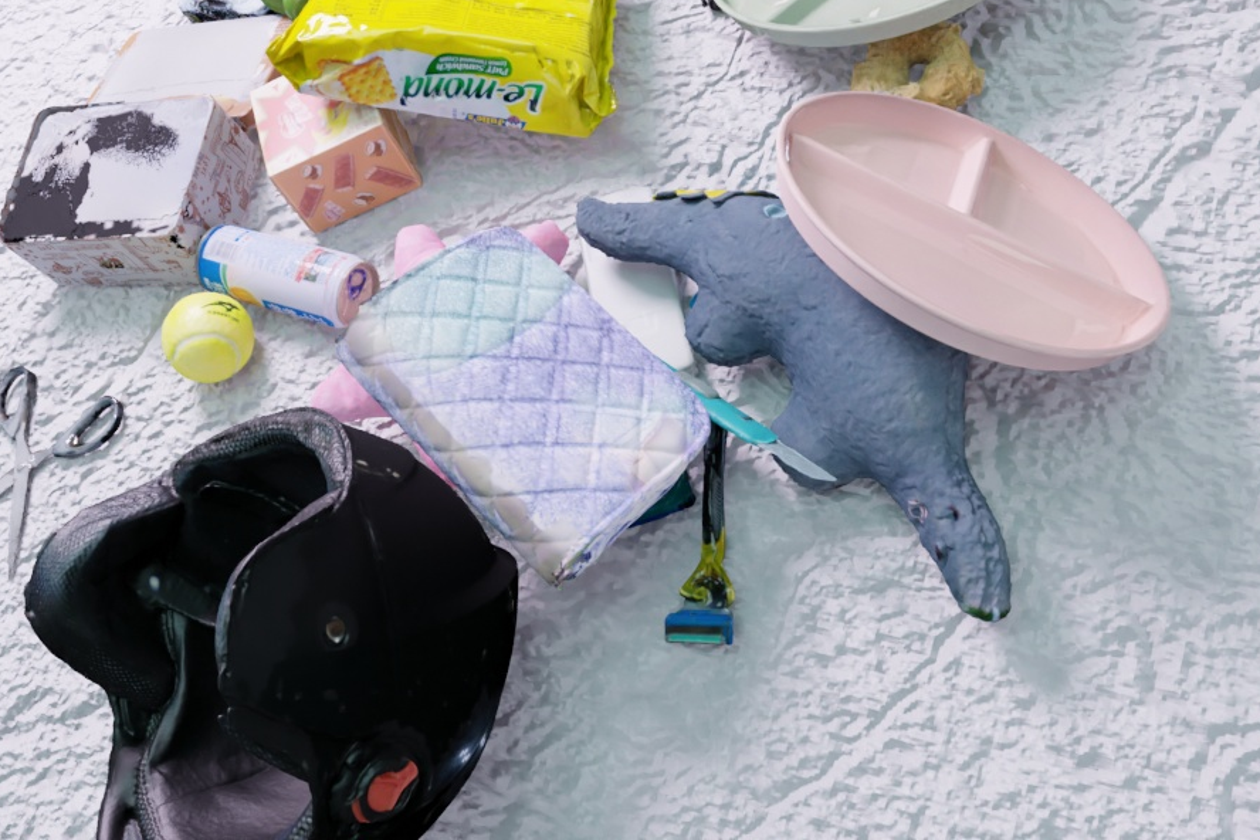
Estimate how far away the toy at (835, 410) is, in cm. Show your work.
Edges: (579, 202), (1010, 605)
Physical span across the view ≈ 34.0 cm
Span in the image = √((1010 − 579)² + (605 − 202)²) = 590 px
Focal length ≈ 1300 px
Depth = focal length × physical span / span in the image = 1300 × 34.0 / 590 = 74.9 cm
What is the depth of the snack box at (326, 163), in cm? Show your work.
Edges: (282, 76), (349, 219)
Physical span across the view ≈ 11.9 cm
Span in the image = √((349 − 282)² + (219 − 76)²) = 158 px
Depth = focal length × physical span / span in the image = 1300 × 11.9 / 158 = 97.9 cm
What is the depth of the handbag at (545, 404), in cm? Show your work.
Edges: (403, 272), (638, 520)
Physical span across the view ≈ 19.7 cm
Span in the image = √((638 − 403)² + (520 − 272)²) = 342 px
Depth = focal length × physical span / span in the image = 1300 × 19.7 / 342 = 74.9 cm
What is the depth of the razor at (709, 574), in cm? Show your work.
Edges: (713, 423), (713, 645)
Physical span across the view ≈ 12.8 cm
Span in the image = 645 − 423 = 222 px
Depth = focal length × physical span / span in the image = 1300 × 12.8 / 222 = 75.0 cm
